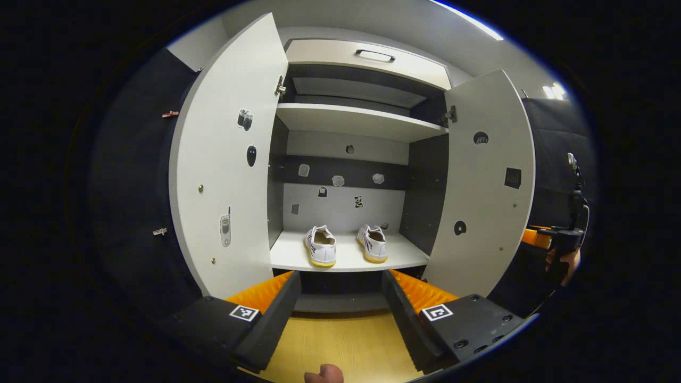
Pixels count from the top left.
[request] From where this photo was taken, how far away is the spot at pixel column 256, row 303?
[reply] 8.0 centimetres
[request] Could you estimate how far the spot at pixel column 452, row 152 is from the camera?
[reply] 38.8 centimetres
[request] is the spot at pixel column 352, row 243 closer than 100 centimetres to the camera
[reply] Yes
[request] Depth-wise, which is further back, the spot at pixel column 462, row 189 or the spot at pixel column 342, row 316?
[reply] The spot at pixel column 342, row 316
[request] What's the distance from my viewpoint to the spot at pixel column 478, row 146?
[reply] 28.9 centimetres
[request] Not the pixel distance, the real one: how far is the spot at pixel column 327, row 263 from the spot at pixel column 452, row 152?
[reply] 48.2 centimetres
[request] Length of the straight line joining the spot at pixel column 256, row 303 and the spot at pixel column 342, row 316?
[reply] 61.2 centimetres
